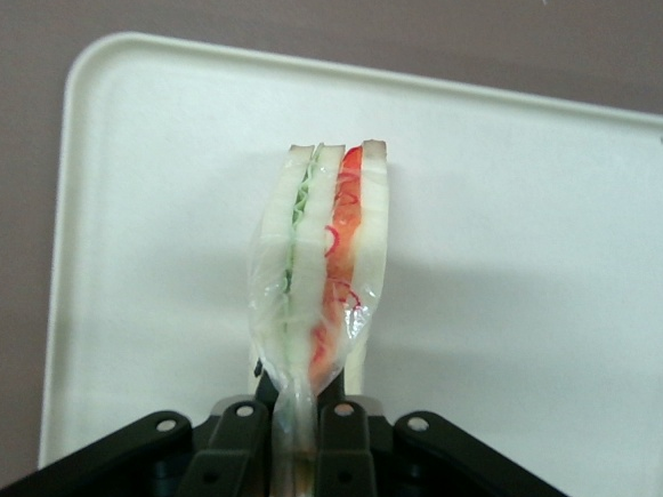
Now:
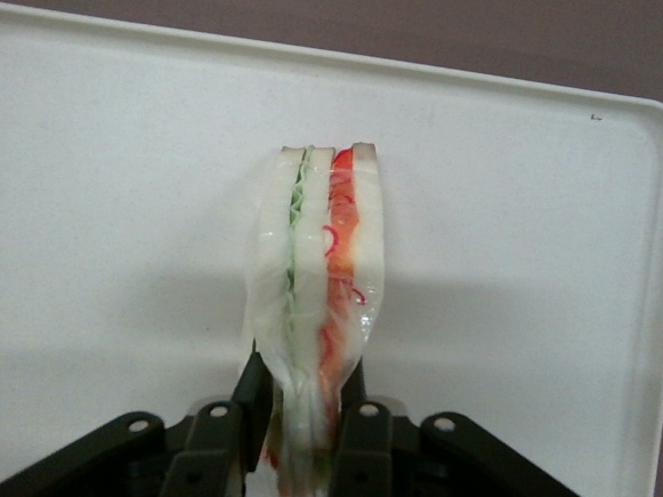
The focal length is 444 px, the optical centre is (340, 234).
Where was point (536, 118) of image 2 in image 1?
[607, 140]
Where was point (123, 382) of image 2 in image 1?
[225, 360]
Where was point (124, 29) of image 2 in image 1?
[240, 53]
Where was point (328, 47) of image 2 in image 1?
[417, 70]
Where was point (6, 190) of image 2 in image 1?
[135, 191]
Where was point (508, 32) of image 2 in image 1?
[585, 58]
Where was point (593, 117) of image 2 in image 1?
out of view
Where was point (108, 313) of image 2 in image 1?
[215, 301]
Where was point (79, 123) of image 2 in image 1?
[197, 136]
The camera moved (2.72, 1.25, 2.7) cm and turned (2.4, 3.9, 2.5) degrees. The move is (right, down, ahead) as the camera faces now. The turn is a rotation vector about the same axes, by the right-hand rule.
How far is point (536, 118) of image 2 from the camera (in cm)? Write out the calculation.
Match in image 1: (607, 140)
Lens distortion: small
Without the rotation = (607, 140) rotated by (-2.4, -3.9, -2.5) degrees = (562, 152)
Shift in y = 152 - 118 = 34 px
Pixels from centre = 152 - 234 = -82 px
Depth = (focal length × move down - pixels from centre × move ahead) / shift = (444 × 1.25 - (-82) × 2.7) / 34 = (555 - (-221.4)) / 34 = 776.4 / 34 = 22.8 cm
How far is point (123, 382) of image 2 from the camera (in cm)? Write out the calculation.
Match in image 1: (225, 360)
Lens distortion: small
Without the rotation = (225, 360) rotated by (-2.4, -3.9, -2.5) degrees = (197, 389)
Shift in x = 197 - 123 = 74 px
Pixels from centre = 197 - 340 = -143 px
Depth = (focal length × move right - pixels from centre × move ahead) / shift = (444 × 2.72 - (-143) × 2.7) / 74 = (1207.68 - (-386.1)) / 74 = 1593.78 / 74 = 21.5 cm
